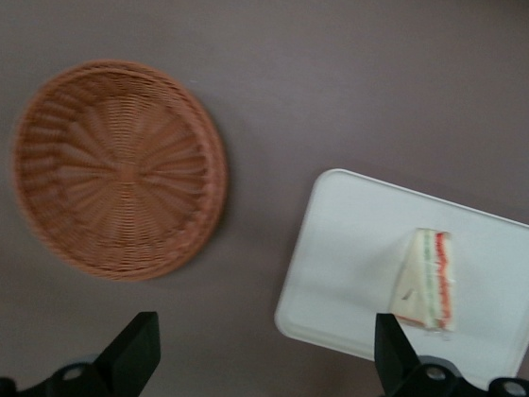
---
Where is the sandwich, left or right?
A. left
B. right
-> B. right
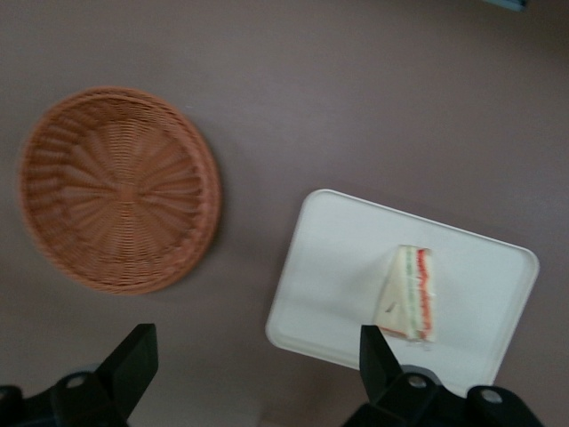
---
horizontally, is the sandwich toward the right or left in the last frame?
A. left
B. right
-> B. right
